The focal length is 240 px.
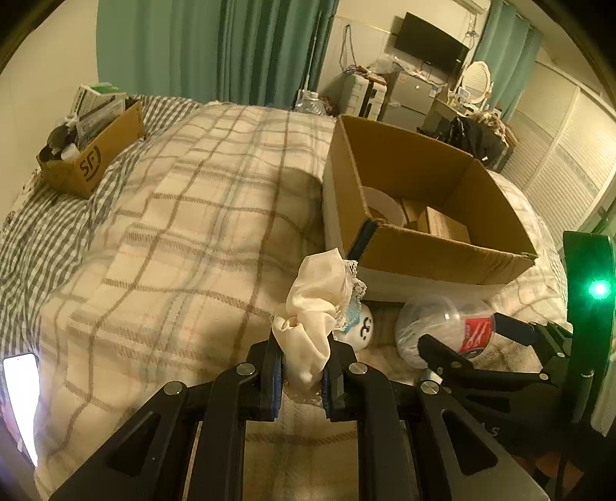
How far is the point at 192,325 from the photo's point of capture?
133 millimetres

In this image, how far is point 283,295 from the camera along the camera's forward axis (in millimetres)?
181

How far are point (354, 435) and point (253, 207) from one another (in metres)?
0.21

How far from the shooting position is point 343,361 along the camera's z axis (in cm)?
8.1

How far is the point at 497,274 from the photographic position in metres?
0.17

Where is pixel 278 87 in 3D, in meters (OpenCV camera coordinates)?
(-0.186, -1.622, 1.736)

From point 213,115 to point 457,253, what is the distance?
431 millimetres

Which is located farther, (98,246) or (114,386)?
(98,246)

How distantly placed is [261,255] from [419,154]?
247 millimetres

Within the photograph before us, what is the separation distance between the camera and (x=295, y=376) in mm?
81

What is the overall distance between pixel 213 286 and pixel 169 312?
0.04 metres

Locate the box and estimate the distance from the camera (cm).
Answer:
[424, 216], 27.6 cm

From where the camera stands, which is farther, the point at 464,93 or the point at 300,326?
the point at 464,93

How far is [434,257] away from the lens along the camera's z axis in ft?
0.48

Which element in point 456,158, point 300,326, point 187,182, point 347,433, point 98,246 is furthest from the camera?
point 456,158

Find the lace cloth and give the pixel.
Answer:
[319,303]

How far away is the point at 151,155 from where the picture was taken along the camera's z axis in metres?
0.24

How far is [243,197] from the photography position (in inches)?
9.05

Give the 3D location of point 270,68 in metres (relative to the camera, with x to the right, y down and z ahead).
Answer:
(-0.255, -1.758, 1.589)
